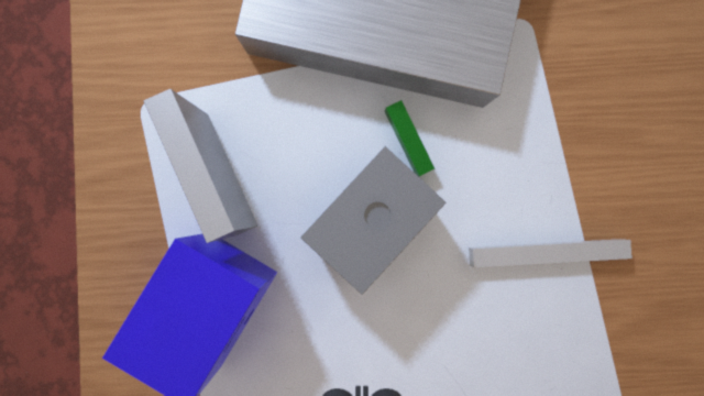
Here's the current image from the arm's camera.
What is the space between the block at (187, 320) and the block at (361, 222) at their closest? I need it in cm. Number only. 4.4
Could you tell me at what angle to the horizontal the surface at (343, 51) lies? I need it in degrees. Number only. 0
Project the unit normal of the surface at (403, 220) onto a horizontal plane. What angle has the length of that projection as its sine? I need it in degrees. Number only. 0
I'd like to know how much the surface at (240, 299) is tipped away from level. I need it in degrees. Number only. 0
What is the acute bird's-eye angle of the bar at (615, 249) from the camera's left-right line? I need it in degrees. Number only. 3
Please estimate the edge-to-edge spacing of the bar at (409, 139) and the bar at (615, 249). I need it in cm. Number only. 7.7
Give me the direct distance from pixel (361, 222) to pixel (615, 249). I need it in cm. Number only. 23.0
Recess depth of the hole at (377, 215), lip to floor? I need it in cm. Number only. 0.3
